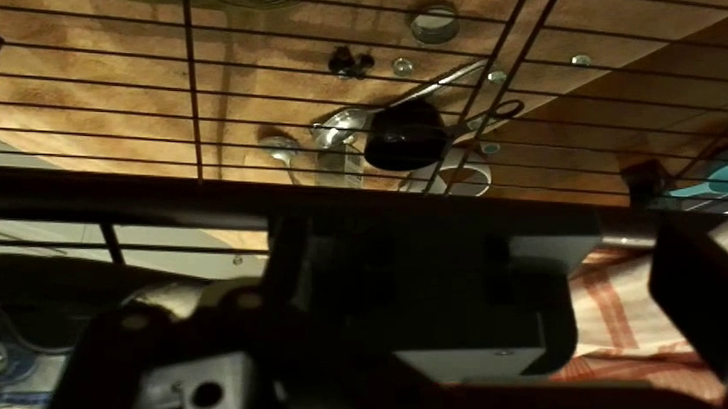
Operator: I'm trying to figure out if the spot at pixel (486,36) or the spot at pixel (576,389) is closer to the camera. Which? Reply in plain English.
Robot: Comparing the spot at pixel (486,36) with the spot at pixel (576,389), the nearer to the camera is the spot at pixel (576,389).
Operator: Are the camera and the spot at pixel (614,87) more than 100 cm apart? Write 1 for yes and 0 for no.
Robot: 0
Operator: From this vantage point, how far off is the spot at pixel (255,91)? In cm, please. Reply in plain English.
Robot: The spot at pixel (255,91) sits 60.2 cm from the camera.
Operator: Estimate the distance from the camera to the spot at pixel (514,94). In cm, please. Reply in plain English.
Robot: The distance between the lens and the spot at pixel (514,94) is 61.4 cm.
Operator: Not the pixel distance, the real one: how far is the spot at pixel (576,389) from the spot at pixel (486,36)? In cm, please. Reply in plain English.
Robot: As the crow flies, the spot at pixel (576,389) to the spot at pixel (486,36) is 49.2 cm.
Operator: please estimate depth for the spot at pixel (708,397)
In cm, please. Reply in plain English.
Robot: The depth of the spot at pixel (708,397) is 34.7 cm.
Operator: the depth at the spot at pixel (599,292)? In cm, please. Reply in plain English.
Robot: The distance from the camera to the spot at pixel (599,292) is 23.9 cm.
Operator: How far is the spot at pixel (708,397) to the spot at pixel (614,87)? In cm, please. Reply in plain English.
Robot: The distance from the spot at pixel (708,397) to the spot at pixel (614,87) is 34.8 cm.
